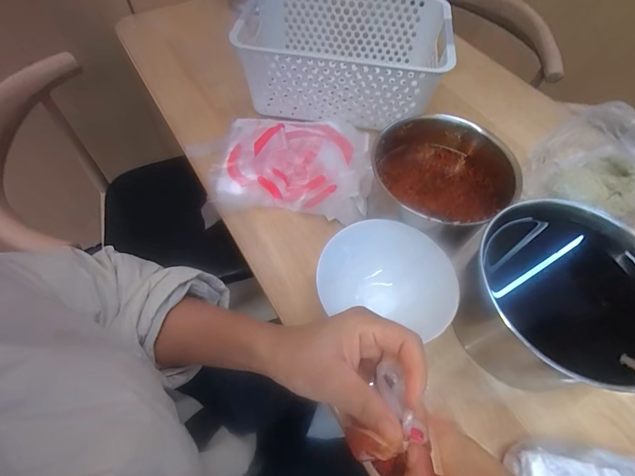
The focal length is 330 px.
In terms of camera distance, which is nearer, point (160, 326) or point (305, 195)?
point (160, 326)

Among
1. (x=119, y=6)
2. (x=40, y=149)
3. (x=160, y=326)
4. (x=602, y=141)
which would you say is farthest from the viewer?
(x=40, y=149)

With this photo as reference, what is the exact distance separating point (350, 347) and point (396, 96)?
0.38 m

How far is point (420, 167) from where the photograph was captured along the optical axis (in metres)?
0.41

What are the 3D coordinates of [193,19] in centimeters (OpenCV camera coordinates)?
(-25.2, -44.5, 67.1)

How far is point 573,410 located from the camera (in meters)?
0.33

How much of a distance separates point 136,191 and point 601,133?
974 mm

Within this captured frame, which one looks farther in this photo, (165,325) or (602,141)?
(602,141)

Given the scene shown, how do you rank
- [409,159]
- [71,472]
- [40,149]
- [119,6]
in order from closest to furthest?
[71,472], [409,159], [119,6], [40,149]

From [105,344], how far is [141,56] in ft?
1.91

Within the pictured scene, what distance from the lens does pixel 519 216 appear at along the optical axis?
331 millimetres

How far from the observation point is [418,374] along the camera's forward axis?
0.20 m

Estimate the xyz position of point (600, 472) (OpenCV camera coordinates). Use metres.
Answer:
(0.232, 0.192, 0.271)

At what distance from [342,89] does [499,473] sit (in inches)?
18.15

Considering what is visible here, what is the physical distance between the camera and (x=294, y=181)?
45.9 centimetres

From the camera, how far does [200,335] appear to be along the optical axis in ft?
0.93

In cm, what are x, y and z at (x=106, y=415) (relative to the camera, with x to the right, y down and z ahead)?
(-12.2, 10.3, 19.1)

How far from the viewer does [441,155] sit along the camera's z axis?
0.42m

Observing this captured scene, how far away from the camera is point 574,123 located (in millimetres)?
463

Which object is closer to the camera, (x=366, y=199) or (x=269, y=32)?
(x=366, y=199)

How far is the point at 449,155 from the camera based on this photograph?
423 millimetres

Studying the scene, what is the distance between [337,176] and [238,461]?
35.7cm

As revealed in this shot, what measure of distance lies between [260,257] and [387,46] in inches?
17.66
